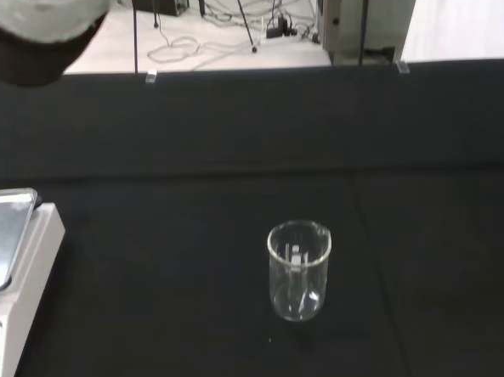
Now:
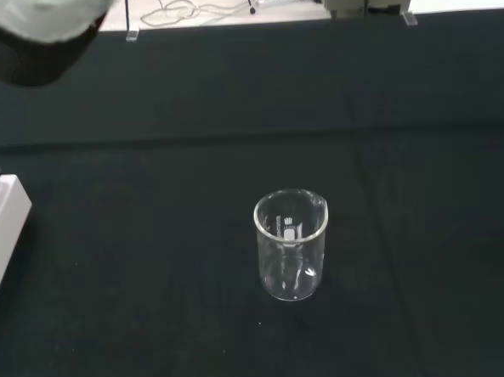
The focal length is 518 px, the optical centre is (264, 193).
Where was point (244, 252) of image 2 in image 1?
[255, 277]
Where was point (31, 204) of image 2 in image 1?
[64, 231]
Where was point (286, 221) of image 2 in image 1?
[294, 248]
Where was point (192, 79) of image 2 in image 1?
[206, 120]
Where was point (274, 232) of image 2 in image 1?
[284, 257]
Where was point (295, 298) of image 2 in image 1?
[300, 318]
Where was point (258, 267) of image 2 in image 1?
[268, 290]
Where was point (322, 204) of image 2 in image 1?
[326, 234]
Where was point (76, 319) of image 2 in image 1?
[107, 334]
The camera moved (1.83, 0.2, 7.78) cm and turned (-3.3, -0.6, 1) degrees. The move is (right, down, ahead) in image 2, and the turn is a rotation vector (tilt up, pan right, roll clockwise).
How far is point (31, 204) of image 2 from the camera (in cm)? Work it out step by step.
Match in image 1: (64, 231)
Lens distortion: small
Corrected for the turn = (64, 231) rotated by (3.3, 0.6, -1) degrees = (71, 204)
Disparity in x = 71 - 31 = 40 px
Pixels from centre = 71 - 264 = -193 px
Depth = (focal length × move right - pixels from centre × move ahead) / disparity = (518 × 1.83 - (-193) × 7.78) / 40 = (947.94 - (-1501.54)) / 40 = 2449.48 / 40 = 61.2 cm
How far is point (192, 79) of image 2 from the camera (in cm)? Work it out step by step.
Match in image 1: (206, 120)
Lens distortion: small
Corrected for the turn = (206, 120) rotated by (3.3, 0.6, -1) degrees = (209, 90)
Disparity in x = 209 - 192 = 17 px
Pixels from centre = 209 - 264 = -55 px
Depth = (focal length × move right - pixels from centre × move ahead) / disparity = (518 × 1.83 - (-55) × 7.78) / 17 = (947.94 - (-427.9)) / 17 = 1375.84 / 17 = 80.9 cm
